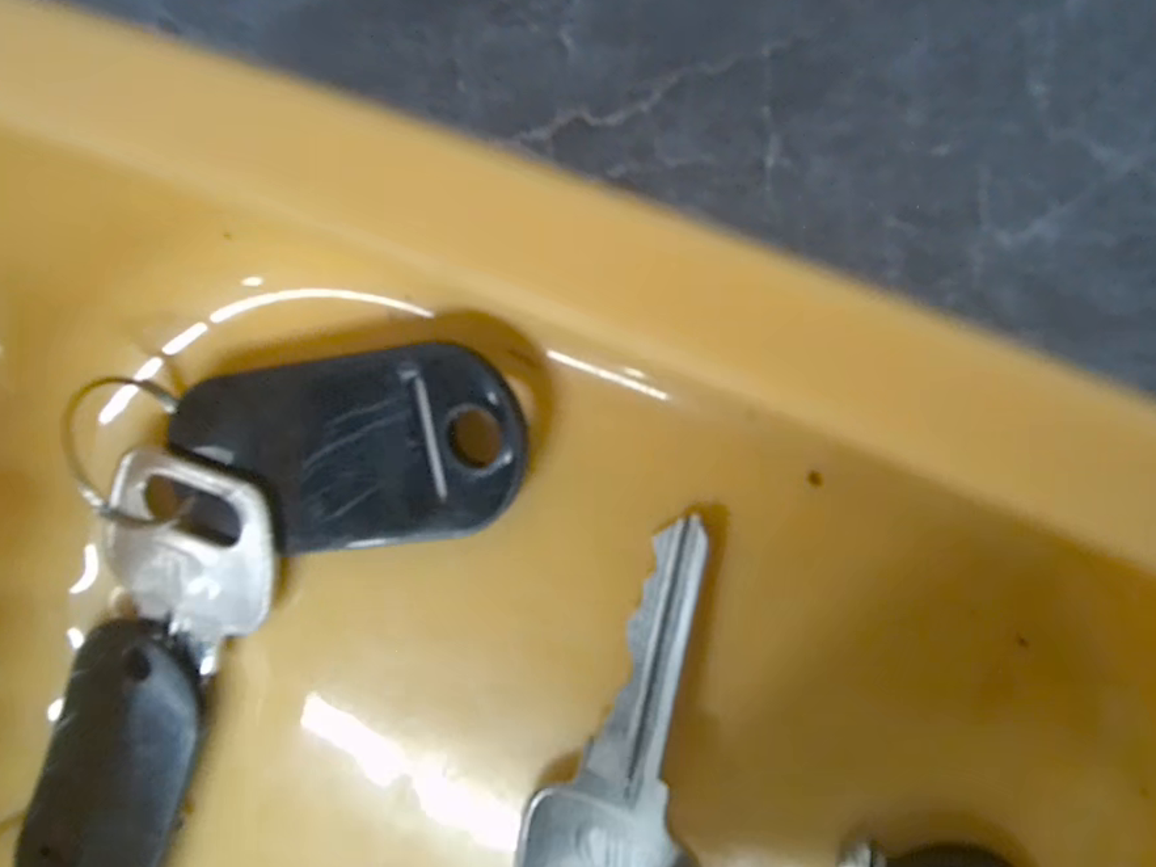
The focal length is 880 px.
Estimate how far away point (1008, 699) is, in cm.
10.0
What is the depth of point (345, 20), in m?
0.104
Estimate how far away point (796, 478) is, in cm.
10.1
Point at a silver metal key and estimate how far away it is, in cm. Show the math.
Position in the image: (201, 588)
Endpoints: (115, 474), (268, 614)
Apparent size = sqrt((268 - 115)^2 + (614 - 474)^2) = 207 px
Real size: about 2.6 cm
Depth = focal length * real size / apparent size = 880 * 2.6 / 207 = 11.1 cm
